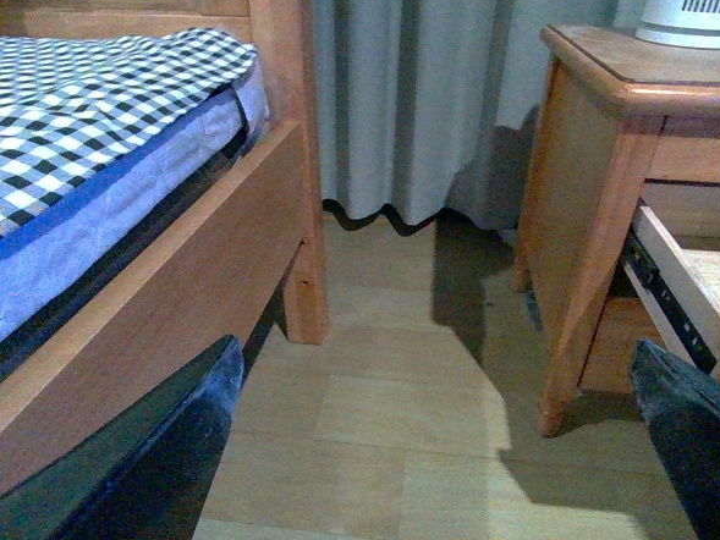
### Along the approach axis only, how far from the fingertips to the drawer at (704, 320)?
The drawer at (704, 320): 198 millimeters.

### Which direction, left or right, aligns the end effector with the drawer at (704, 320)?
Right, judging by the image.

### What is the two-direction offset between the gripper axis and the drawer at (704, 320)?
Shift 216 millimeters to the right and 145 millimeters down.

